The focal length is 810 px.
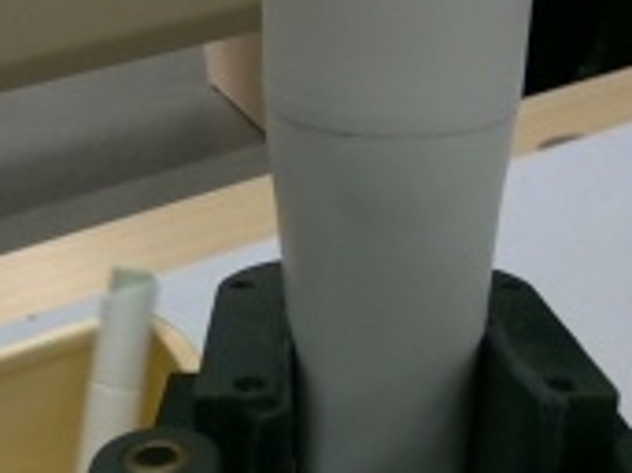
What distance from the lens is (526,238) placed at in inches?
16.43

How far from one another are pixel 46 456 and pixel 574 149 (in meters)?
0.38

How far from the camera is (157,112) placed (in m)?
2.25

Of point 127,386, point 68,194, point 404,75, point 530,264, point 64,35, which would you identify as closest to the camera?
point 404,75

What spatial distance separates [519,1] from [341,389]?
0.04m

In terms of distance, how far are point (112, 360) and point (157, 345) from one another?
0.039ft

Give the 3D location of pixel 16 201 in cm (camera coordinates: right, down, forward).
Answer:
(-70.8, -8.2, 188.8)

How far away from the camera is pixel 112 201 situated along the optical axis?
1.85 m

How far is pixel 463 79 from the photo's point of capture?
0.229ft

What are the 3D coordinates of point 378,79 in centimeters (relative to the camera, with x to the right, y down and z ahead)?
(0.5, -1.3, 6.9)

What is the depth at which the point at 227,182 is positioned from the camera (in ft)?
6.20

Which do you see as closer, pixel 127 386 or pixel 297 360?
pixel 297 360

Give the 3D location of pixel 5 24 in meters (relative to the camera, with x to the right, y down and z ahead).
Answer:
(-0.576, -0.393, 1.493)

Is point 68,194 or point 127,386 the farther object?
point 68,194

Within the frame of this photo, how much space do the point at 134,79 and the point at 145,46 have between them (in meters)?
0.86

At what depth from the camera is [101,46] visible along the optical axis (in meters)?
1.59

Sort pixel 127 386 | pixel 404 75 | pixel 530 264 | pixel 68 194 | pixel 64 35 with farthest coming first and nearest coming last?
pixel 68 194
pixel 64 35
pixel 530 264
pixel 127 386
pixel 404 75

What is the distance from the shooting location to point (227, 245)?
46.9 cm

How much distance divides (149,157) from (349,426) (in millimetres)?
1996

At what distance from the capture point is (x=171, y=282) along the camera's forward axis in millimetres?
406

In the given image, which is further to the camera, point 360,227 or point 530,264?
point 530,264

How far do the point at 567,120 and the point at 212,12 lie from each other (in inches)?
47.78

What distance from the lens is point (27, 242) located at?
1730 millimetres
